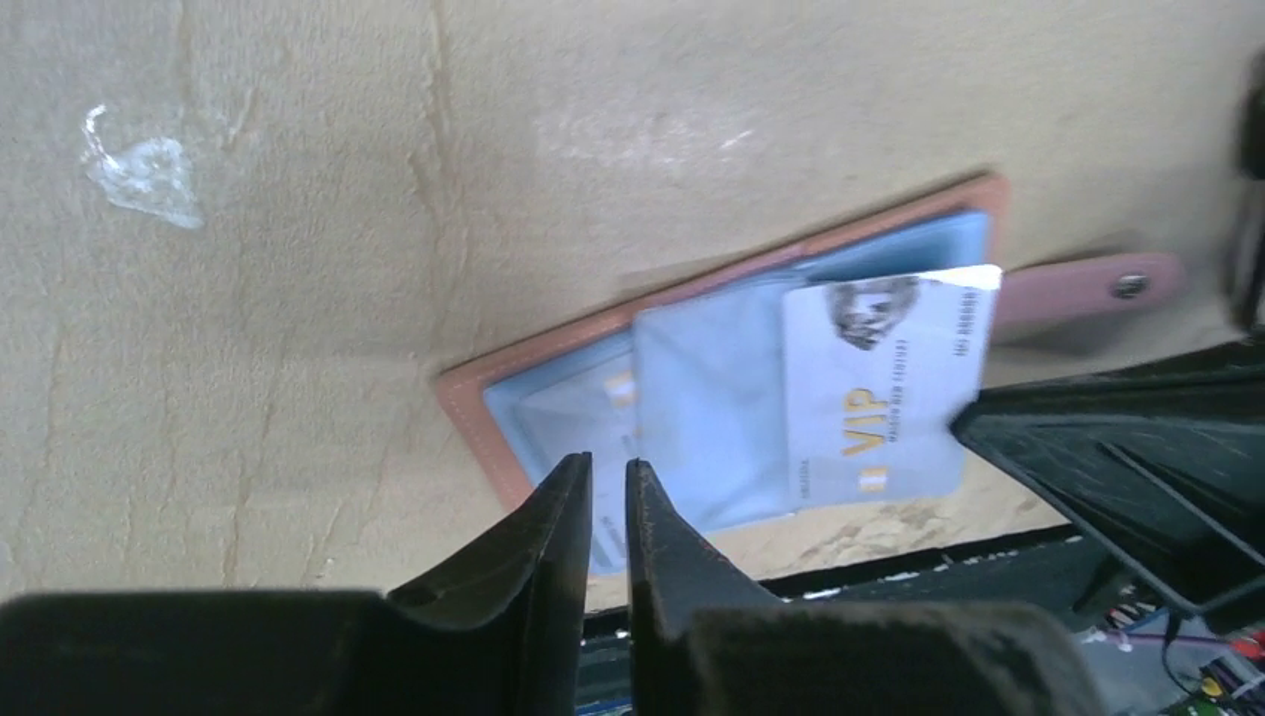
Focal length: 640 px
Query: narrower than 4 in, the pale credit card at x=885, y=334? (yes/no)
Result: Yes
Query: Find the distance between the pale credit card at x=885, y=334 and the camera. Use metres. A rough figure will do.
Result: About 0.17 m from the camera.
